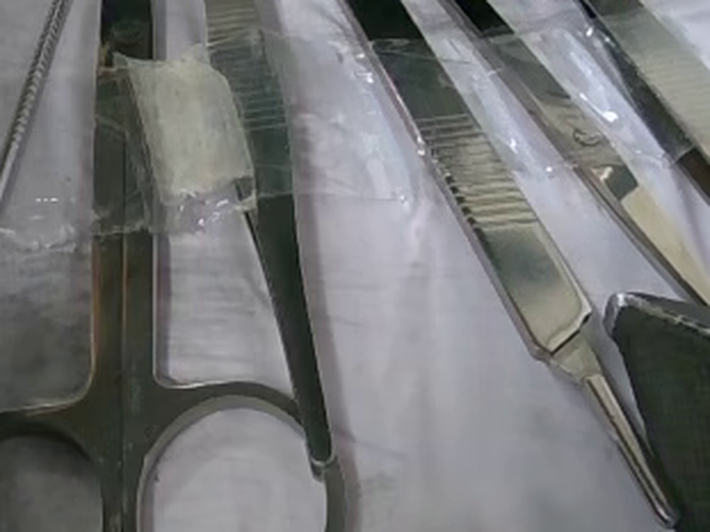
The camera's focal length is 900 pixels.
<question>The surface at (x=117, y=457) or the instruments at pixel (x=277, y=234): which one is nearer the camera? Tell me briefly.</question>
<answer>The surface at (x=117, y=457) is in front.</answer>
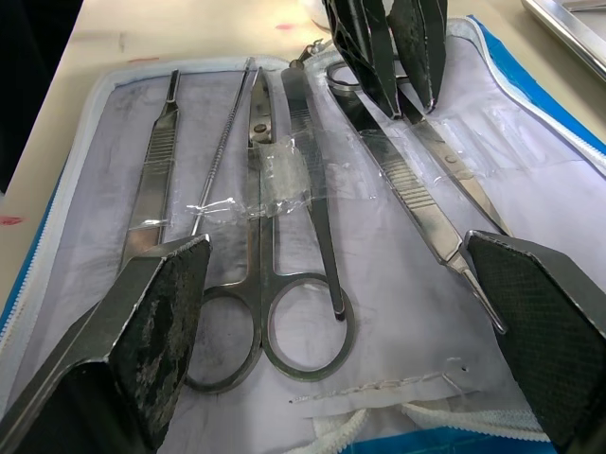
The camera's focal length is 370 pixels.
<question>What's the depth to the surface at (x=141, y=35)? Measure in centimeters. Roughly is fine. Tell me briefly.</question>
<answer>Close to 18cm.</answer>
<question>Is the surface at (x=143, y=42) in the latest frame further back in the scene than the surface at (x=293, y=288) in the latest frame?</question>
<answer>yep</answer>
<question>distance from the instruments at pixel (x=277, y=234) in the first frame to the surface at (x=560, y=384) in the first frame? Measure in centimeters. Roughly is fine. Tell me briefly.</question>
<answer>Approximately 4cm.</answer>
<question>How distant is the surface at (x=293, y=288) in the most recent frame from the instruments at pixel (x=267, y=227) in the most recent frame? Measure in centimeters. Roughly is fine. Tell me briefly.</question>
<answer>Around 2cm.</answer>
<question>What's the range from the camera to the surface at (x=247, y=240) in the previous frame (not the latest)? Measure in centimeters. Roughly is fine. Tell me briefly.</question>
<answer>Roughly 11cm from the viewpoint.</answer>
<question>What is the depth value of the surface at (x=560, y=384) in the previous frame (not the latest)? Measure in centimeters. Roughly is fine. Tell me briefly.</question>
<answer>Around 10cm.</answer>
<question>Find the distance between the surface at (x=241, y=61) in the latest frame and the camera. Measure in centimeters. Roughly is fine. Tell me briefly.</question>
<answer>The surface at (x=241, y=61) in the latest frame sits about 16cm away.</answer>
